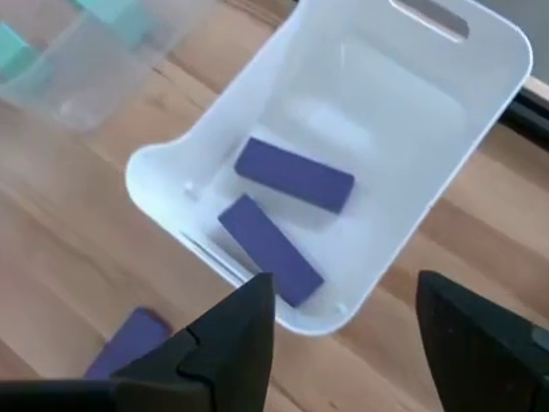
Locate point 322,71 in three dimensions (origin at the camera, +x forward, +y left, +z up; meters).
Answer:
(0.315, -0.036, 0.097)

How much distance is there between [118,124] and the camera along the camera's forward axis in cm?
33.1

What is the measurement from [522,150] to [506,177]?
0.076ft

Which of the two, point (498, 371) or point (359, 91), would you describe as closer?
point (498, 371)

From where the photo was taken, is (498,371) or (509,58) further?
(509,58)

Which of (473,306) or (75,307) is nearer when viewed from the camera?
(473,306)

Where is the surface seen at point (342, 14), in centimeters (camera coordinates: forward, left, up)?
(30.5, -4.9, 13.6)

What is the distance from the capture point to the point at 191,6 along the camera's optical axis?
0.340 meters

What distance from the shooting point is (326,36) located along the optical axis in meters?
0.316

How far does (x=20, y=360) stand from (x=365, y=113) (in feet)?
0.928

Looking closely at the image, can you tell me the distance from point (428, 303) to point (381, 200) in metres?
0.197

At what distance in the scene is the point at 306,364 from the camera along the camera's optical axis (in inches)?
10.51

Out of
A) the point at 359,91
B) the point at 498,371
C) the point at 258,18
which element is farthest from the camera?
the point at 258,18

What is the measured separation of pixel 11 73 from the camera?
0.318m

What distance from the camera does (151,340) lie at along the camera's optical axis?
272 millimetres

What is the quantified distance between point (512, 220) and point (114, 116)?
29.1 centimetres

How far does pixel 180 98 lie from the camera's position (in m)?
0.329

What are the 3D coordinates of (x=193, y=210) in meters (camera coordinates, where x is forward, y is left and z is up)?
(0.299, 0.053, -0.003)

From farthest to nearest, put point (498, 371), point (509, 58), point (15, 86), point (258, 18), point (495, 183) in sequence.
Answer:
point (258, 18) > point (495, 183) > point (15, 86) > point (509, 58) > point (498, 371)

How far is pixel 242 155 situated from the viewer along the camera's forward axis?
0.957 feet

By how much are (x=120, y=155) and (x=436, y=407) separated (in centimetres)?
27.1

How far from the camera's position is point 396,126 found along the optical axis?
295mm

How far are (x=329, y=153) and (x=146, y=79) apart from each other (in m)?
0.153
